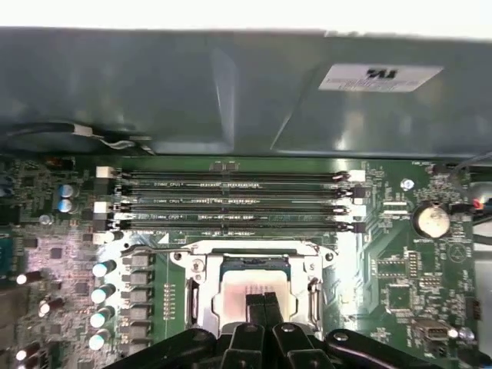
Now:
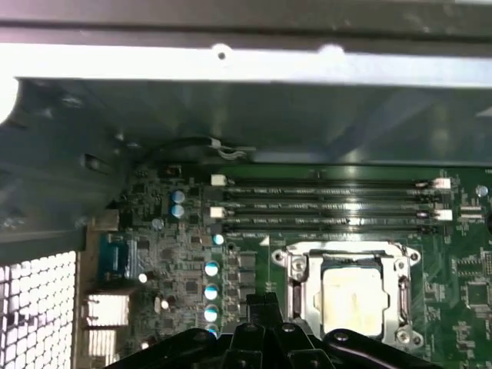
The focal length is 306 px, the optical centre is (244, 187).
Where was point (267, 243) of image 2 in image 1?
[166, 241]
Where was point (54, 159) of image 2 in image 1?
out of view
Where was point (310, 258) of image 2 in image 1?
[209, 258]
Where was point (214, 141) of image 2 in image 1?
[79, 127]
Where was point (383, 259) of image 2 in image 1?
[291, 259]
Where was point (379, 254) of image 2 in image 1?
[288, 254]
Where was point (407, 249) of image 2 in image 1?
[321, 248]
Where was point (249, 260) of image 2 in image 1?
[144, 259]
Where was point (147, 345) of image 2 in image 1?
[23, 354]
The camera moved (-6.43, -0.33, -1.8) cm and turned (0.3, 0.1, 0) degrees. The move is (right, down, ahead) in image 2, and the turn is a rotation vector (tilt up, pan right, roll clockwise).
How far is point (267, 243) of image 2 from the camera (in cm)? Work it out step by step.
Match in image 1: (166, 241)
Lens distortion: small
Without the rotation = (166, 241) rotated by (-0.3, -0.1, 0) degrees = (165, 243)
Shift in x = 165 - 267 = -102 px
Pixels from centre = 165 - 244 = -79 px
Depth = (focal length × move right - pixels from centre × move ahead) / shift = (306 × (-6.43) - (-79) × (-1.8)) / (-102) = (-1967.58 - 142.2) / (-102) = -2109.78 / (-102) = 20.7 cm
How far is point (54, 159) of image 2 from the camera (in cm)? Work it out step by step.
Match in image 1: out of view, so can't triangulate
Estimated depth ≈ 10.0 cm
